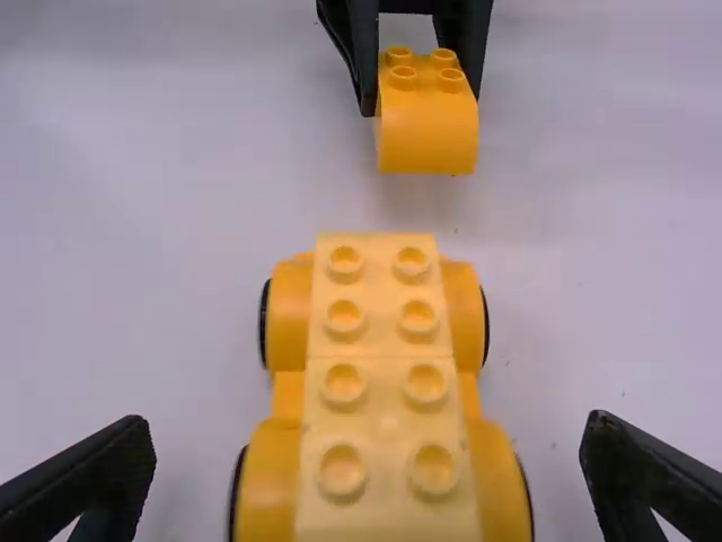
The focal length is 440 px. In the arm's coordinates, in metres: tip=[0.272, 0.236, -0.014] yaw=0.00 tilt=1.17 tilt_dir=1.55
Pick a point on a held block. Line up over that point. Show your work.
Held block: at (425, 131)
Where the gripper would land: (365, 438)
Offset right in the picture ~ 0.020 m
Offset up in the picture ~ 0.092 m
Picture right, in the arm's axes = (cos(yaw), sin(yaw)) = (cos(0.00), sin(0.00)) = (1.000, 0.000)
Picture up, in the arm's axes = (-sin(yaw), cos(yaw)) = (0.000, 1.000)
Move = offset right * picture right + offset up * picture up = 0.020 * (1.000, 0.000) + 0.092 * (0.000, 1.000) = (0.020, 0.092) m
New position = tip + move = (0.272, 0.236) + (0.020, 0.092) = (0.292, 0.328) m
Length of the move = sqrt(0.020**2 + 0.092**2) = 0.094 m
Lined up to begin with (within 0.02 m)? 0.094 >= 0.02, so no
